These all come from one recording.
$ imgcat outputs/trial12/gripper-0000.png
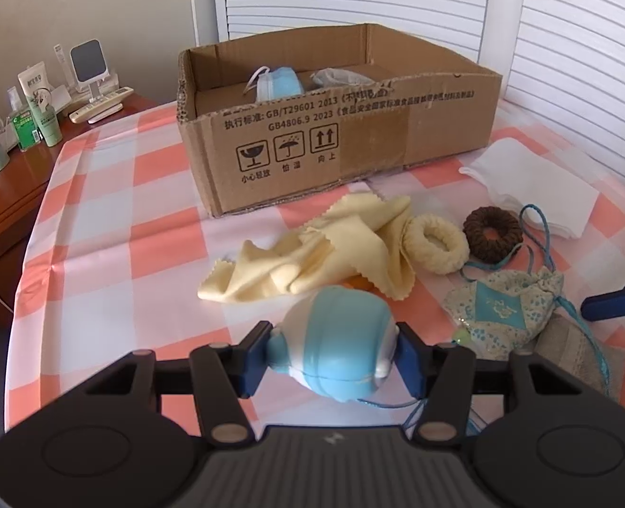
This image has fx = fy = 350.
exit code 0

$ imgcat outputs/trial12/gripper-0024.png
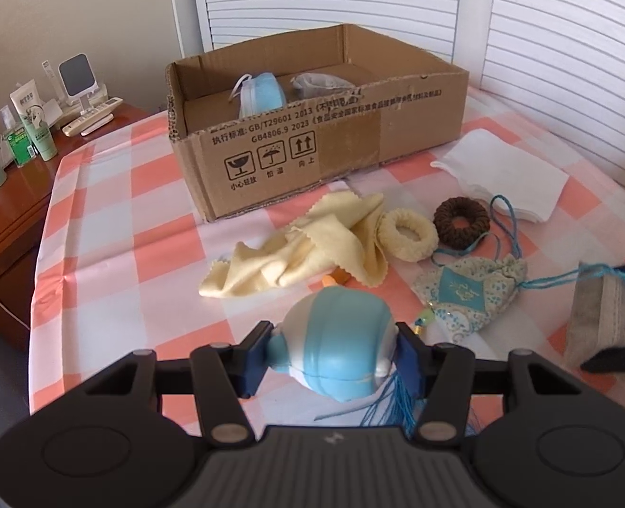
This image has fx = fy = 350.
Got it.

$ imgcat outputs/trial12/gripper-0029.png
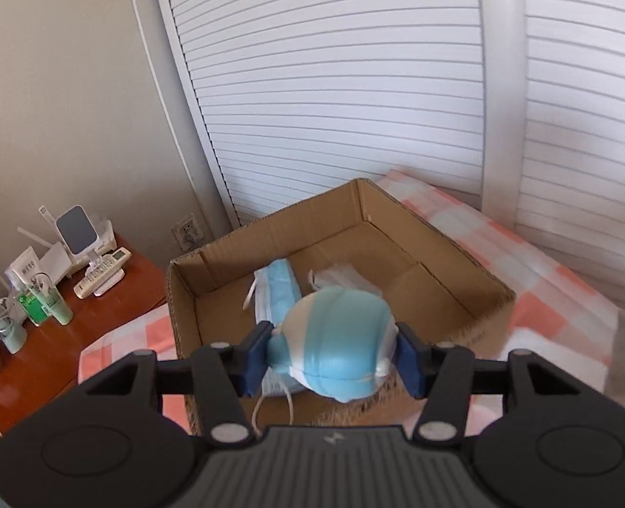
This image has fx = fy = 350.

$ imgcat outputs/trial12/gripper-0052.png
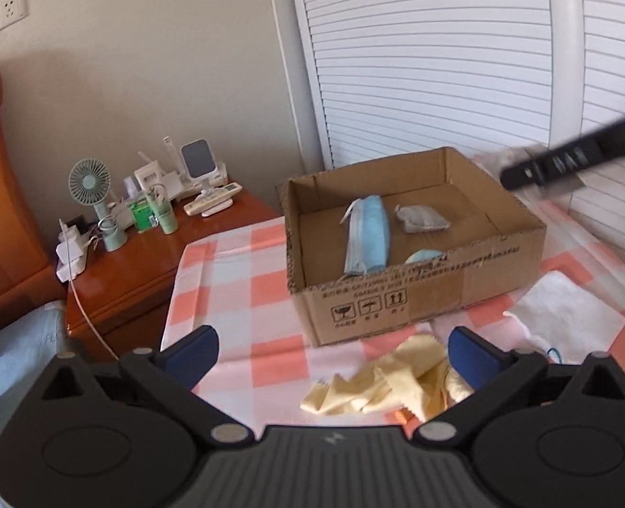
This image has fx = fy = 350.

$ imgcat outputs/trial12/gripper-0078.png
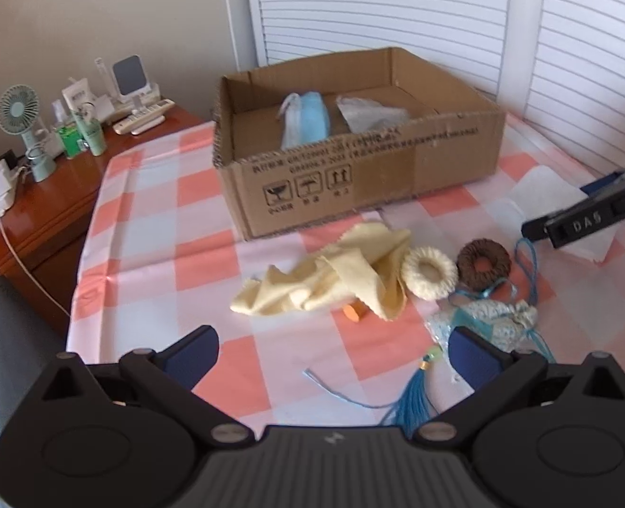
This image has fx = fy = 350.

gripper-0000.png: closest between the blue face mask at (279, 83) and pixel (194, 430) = Pixel (194, 430).
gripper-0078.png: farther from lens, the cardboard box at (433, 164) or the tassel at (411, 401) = The cardboard box.
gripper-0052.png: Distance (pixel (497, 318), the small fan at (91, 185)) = 784 millimetres.
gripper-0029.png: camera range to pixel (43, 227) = 682 millimetres.
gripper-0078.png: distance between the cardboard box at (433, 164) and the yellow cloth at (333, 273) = 138 millimetres.
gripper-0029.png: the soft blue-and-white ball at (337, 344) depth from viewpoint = 122 millimetres.
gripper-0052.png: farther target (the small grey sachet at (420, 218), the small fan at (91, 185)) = The small fan.
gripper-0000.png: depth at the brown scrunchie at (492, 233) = 219 millimetres.
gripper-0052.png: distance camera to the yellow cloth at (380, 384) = 262 millimetres.
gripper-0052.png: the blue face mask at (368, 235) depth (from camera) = 403 millimetres.
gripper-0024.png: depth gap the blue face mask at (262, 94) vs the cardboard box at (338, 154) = 63 millimetres.
